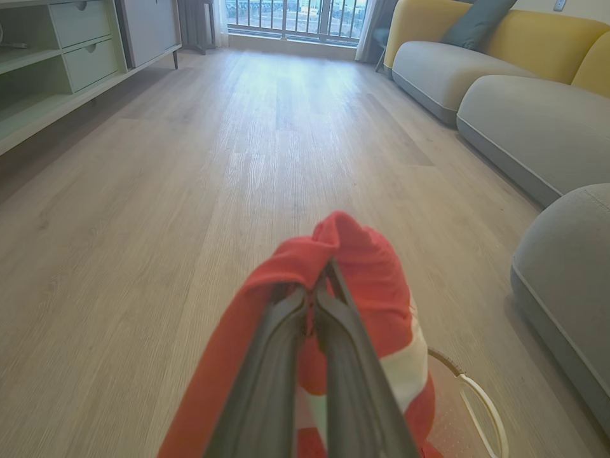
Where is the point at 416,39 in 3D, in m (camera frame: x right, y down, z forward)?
(0.965, -1.649, 2.567)

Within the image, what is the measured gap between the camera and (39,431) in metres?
0.485

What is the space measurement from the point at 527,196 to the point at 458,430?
1.133m

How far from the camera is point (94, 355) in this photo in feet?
1.929

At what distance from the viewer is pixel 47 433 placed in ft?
1.591

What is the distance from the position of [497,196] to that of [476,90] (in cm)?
67.4

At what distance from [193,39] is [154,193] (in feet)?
8.808

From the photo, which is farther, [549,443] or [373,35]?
[373,35]

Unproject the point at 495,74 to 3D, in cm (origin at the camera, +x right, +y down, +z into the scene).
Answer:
(97.9, -79.6, 150.2)

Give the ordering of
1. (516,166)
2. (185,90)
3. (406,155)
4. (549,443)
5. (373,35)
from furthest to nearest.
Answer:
1. (373,35)
2. (185,90)
3. (406,155)
4. (516,166)
5. (549,443)

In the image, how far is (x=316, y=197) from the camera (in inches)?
42.52

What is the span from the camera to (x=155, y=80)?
2.037 m

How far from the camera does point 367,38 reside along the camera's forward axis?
3.305m

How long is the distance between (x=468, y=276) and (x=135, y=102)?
181.6 cm

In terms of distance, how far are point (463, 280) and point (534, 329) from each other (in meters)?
0.190

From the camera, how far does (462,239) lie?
95.8cm

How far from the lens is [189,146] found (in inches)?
51.40

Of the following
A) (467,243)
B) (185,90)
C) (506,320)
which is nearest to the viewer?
(506,320)

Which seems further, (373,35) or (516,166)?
(373,35)

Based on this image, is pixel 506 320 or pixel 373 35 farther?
pixel 373 35

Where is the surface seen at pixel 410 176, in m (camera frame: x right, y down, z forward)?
(0.442, -0.222, 1.274)

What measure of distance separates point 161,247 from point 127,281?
0.410 ft

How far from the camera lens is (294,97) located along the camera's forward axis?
2030mm
